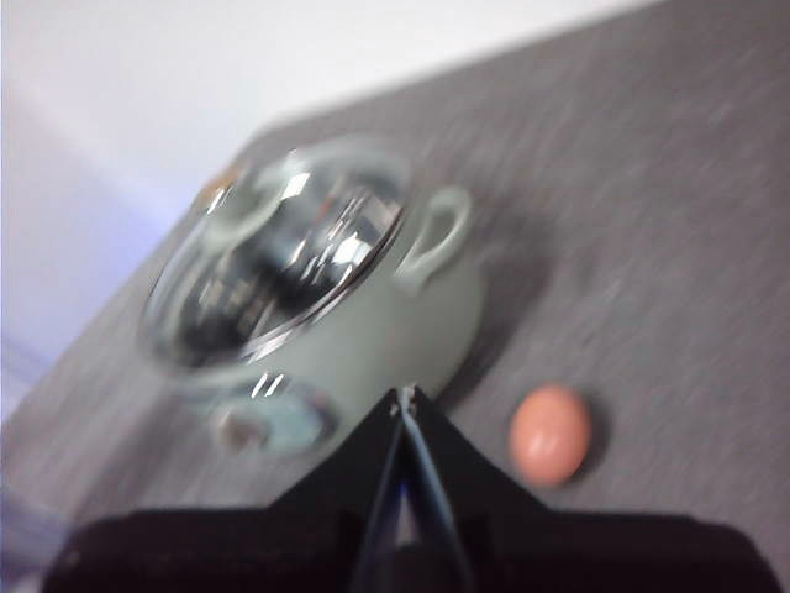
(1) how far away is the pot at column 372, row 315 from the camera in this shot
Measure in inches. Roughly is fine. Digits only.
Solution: 13
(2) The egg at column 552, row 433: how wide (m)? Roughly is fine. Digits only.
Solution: 0.05
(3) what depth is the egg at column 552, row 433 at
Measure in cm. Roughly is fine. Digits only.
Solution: 31
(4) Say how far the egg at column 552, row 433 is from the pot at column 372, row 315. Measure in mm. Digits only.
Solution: 124
